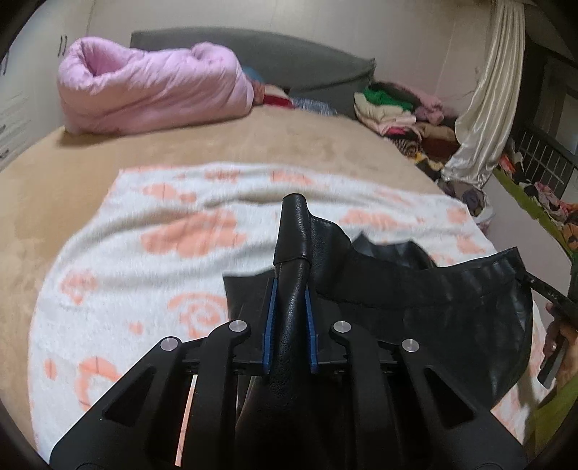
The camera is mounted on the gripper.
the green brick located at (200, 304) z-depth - can't see any green brick
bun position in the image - not in view
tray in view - no
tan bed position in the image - (216, 144)
